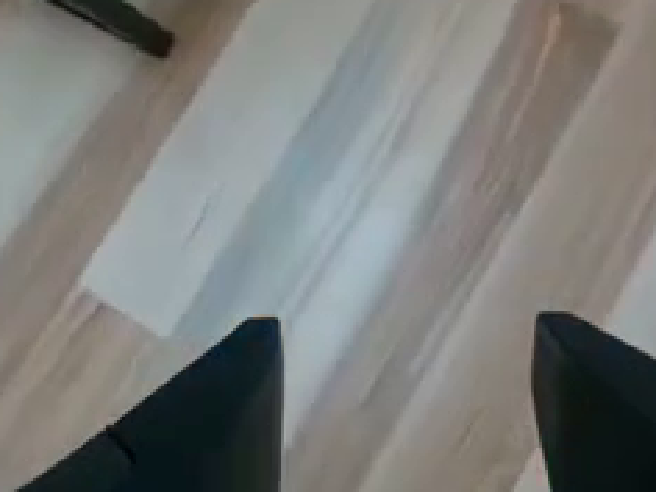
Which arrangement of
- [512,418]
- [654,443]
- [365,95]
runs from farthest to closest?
[365,95] → [512,418] → [654,443]

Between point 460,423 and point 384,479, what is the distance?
3.2 centimetres

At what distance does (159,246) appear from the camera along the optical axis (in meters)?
0.346

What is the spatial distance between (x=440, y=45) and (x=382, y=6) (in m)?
0.029

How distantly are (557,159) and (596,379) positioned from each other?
250 mm

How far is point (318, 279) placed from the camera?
33.3 cm

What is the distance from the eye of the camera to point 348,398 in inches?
12.70

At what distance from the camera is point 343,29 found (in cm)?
35.0

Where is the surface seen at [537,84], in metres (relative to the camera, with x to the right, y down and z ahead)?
(0.078, -0.060, 0.333)

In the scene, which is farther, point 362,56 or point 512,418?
point 362,56

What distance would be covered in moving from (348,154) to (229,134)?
0.048m

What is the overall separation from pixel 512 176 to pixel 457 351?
6.7 centimetres

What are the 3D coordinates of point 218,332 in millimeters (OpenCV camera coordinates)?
(-41, 32, 335)

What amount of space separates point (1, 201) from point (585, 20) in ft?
0.784

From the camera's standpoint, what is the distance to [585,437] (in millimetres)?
90

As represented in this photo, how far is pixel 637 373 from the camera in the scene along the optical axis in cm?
8.8

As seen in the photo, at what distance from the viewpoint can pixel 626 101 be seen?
12.83 inches

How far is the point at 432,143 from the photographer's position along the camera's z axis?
335 millimetres

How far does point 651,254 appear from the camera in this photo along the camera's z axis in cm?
31.4

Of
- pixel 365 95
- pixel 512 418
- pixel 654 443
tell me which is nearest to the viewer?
pixel 654 443

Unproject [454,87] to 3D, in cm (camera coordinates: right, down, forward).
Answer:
(4.8, -6.0, 33.8)

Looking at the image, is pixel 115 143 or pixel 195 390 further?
pixel 115 143

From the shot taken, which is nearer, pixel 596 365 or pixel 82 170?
pixel 596 365
